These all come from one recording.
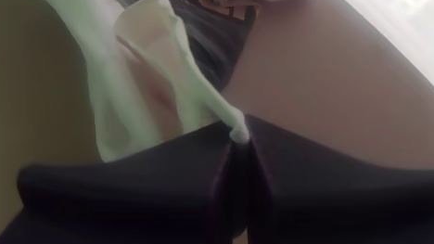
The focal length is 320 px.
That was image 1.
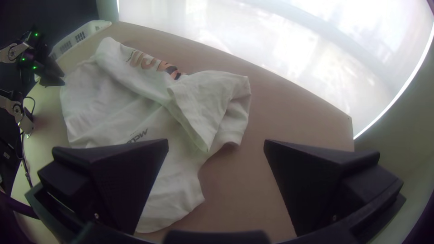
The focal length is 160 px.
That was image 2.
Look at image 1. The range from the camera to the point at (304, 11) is 17.6 in.
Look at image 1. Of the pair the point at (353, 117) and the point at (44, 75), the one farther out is the point at (353, 117).
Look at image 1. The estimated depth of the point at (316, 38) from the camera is 17.1 in.
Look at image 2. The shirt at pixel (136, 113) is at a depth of 12.4 in.
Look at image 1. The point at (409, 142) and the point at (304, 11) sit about 10.2 in from each other.
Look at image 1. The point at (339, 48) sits 17.2 in from the camera.
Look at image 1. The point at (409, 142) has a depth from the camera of 16.3 in.
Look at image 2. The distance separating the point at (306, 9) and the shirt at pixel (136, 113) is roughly 25.8 in.
